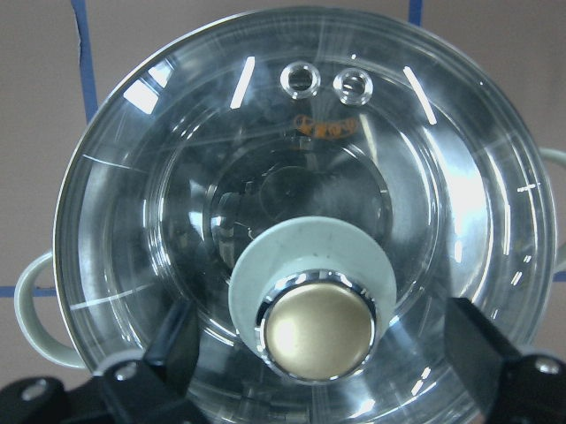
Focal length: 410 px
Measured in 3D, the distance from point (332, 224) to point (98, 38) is 24cm.
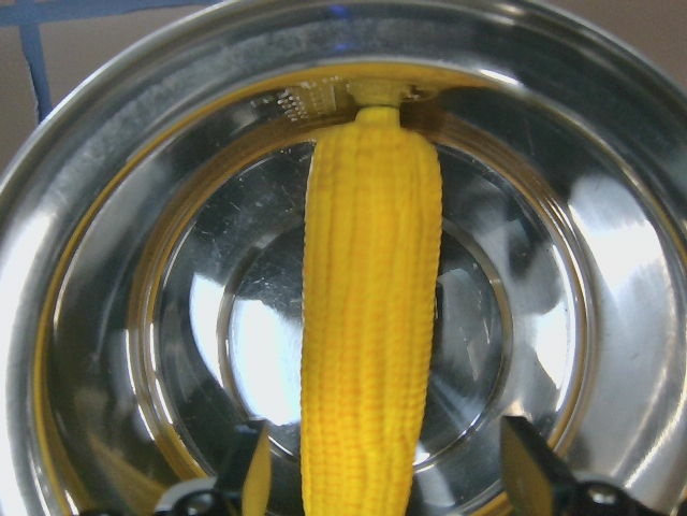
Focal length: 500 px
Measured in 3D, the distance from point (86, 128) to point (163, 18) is 13cm.
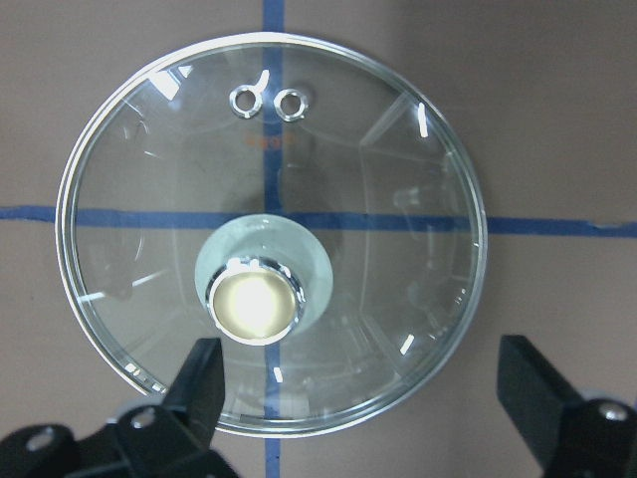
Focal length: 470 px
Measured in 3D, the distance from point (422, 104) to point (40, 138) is 20cm.
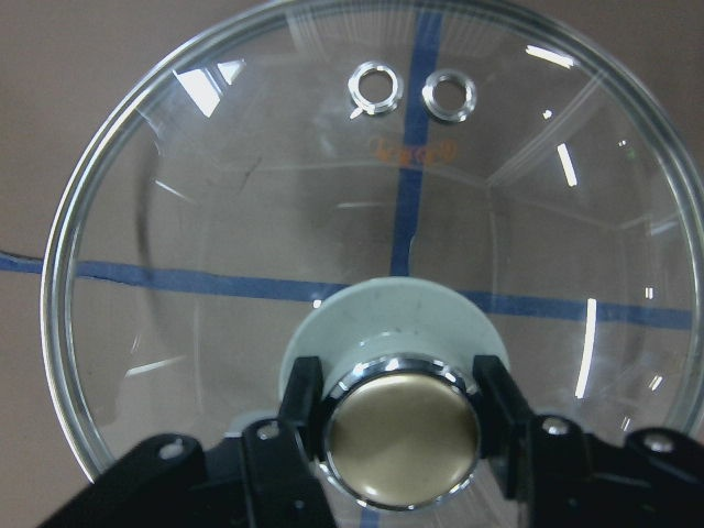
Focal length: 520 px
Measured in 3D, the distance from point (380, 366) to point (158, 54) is 16cm.
